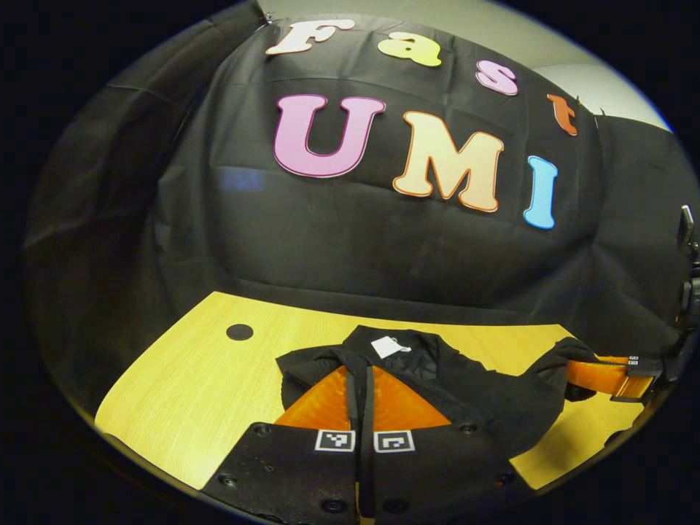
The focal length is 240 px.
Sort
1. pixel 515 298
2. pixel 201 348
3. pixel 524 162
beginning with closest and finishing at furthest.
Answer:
pixel 201 348 < pixel 524 162 < pixel 515 298

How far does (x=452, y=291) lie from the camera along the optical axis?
60.2 cm

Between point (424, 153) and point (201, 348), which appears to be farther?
point (424, 153)

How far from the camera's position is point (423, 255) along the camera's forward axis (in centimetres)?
58.1

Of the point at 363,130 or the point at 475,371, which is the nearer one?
the point at 475,371

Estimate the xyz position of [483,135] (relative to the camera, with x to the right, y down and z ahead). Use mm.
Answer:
(383, -431, 498)

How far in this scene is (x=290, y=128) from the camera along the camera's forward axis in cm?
52.1

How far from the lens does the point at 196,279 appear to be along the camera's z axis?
61.6cm

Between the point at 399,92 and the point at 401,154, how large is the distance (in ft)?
0.81

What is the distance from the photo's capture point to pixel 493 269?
0.58 meters

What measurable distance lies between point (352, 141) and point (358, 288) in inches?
17.39

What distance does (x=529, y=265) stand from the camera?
1.903ft

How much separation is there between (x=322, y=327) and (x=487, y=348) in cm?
35.2

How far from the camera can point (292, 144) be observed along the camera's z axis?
1.745 feet

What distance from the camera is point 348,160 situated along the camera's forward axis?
1.765 ft

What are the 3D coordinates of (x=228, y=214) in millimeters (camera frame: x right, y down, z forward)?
(-342, -151, 573)

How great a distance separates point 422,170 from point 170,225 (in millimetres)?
742

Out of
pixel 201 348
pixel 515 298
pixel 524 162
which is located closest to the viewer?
pixel 201 348

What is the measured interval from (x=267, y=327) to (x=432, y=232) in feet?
1.53

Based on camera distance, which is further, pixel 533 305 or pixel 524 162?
pixel 533 305

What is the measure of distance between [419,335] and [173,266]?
2.350 feet

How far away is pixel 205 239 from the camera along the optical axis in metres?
0.59

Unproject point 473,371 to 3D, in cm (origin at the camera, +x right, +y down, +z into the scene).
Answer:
(21.2, 21.6, 31.8)
